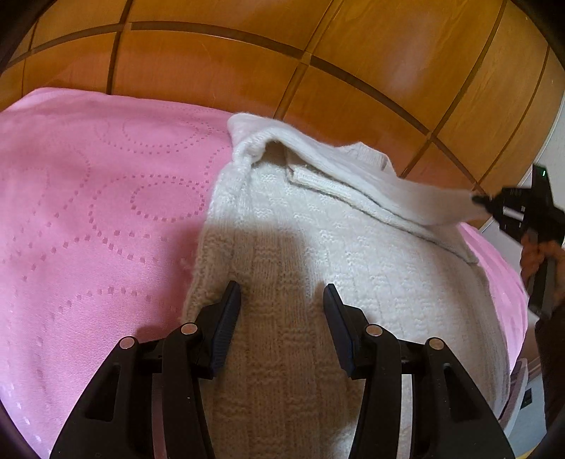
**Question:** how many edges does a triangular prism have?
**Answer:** nine

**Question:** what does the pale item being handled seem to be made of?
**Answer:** soft textured fabric

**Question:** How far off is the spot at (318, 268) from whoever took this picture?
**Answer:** 16.2 centimeters

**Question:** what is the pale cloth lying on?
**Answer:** It's lying on a pink quilted cover, apparently on a bed.

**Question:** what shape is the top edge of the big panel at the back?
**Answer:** It looks curved, though the fisheye lens may be adding to that.

